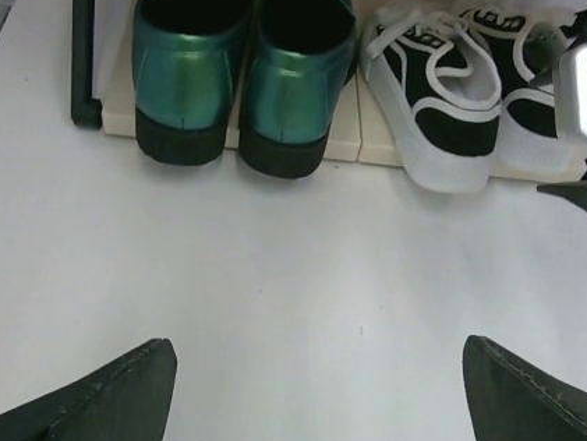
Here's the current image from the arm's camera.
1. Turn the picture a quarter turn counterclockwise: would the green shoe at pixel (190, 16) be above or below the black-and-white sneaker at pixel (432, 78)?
below
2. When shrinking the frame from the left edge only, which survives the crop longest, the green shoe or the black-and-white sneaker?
the black-and-white sneaker
